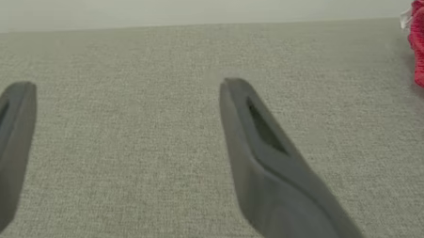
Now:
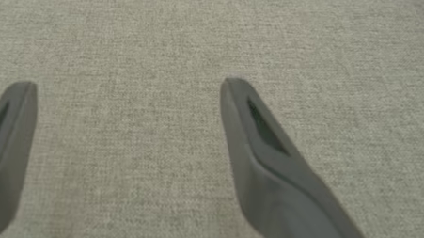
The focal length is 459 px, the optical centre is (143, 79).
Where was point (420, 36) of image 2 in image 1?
[393, 119]
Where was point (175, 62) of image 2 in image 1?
[210, 140]
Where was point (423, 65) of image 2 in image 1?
[393, 142]
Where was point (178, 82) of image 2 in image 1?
[212, 155]
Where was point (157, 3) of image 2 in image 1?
[195, 95]
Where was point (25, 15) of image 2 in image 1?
[98, 105]
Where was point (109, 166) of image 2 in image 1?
[167, 214]
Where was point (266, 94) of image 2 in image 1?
hidden
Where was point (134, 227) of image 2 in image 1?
out of view
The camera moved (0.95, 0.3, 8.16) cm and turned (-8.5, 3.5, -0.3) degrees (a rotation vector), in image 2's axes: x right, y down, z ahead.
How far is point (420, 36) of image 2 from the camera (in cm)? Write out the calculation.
In image 1: (393, 119)
Lens distortion: small
Corrected for the turn = (393, 119) rotated by (8.5, -3.5, 0.3) degrees = (357, 52)
Shift in x = 357 - 420 = -63 px
Pixels from centre = 357 - 143 = 214 px
Depth = (focal length * move right - pixels from centre * move ahead) / shift = (459 * 0.95 - 214 * 8.16) / (-63) = (436.05 - 1746.24) / (-63) = -1310.19 / (-63) = 20.8 cm
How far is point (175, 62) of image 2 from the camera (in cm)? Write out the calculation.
In image 1: (210, 140)
Lens distortion: small
Corrected for the turn = (210, 140) rotated by (8.5, -3.5, 0.3) degrees = (181, 72)
Shift in y = 72 - 62 = 10 px
Pixels from centre = 72 - 79 = -7 px
Depth = (focal length * move down - pixels from centre * move ahead) / shift = (459 * 0.3 - (-7) * 8.16) / 10 = (137.7 - (-57.12)) / 10 = 194.82 / 10 = 19.5 cm
